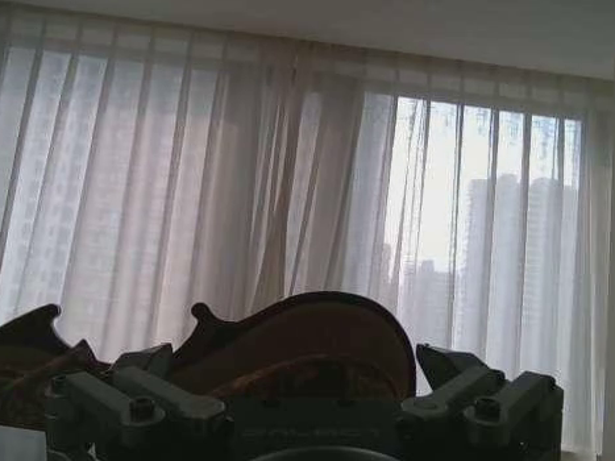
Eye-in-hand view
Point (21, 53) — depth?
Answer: 2.51 m
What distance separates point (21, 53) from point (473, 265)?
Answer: 2.50 m
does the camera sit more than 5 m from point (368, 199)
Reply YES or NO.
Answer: NO
